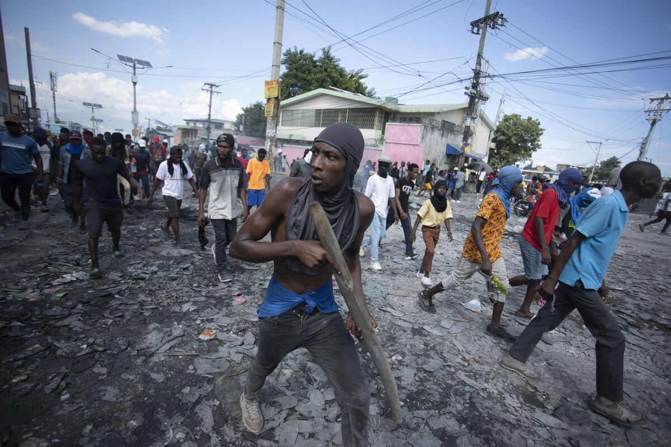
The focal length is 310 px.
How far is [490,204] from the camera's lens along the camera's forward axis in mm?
3557

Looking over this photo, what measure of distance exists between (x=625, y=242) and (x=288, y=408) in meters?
13.4

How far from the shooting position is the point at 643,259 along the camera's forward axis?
28.4ft

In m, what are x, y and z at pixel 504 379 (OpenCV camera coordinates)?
(1.66, 1.53, 3.06)

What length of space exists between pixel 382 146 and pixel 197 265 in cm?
1955

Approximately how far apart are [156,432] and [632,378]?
4606 mm

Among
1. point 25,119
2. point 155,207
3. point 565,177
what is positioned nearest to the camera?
point 565,177

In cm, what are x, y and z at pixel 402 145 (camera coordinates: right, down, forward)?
(459, -536, 2139)

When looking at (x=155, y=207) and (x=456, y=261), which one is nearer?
(x=456, y=261)

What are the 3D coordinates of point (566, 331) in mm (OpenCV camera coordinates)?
(3145, 1464, 4238)

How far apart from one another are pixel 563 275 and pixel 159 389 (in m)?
3.57

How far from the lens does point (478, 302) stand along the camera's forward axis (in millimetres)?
4648

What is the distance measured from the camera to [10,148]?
570 centimetres

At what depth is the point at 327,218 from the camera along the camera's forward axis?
1515 millimetres

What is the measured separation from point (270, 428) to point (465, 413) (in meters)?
1.57

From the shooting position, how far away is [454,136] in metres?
24.3

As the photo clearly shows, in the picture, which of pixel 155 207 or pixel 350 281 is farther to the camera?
pixel 155 207

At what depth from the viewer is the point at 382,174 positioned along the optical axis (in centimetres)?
577

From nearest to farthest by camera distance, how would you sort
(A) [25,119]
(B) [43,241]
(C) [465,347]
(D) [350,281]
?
(D) [350,281] < (C) [465,347] < (B) [43,241] < (A) [25,119]

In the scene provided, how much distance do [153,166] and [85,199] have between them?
249 inches

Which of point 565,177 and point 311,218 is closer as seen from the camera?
point 311,218

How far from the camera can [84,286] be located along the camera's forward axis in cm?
409

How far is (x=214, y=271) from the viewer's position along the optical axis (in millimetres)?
5027
